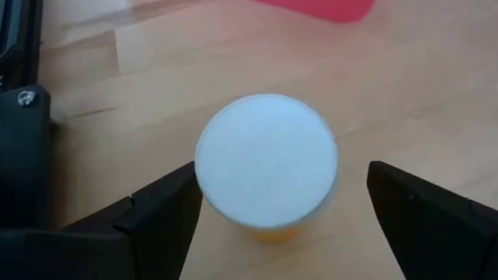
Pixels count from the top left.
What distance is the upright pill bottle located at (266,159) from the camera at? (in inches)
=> About 3.4in.
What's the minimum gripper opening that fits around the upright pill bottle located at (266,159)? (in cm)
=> About 4.3cm.
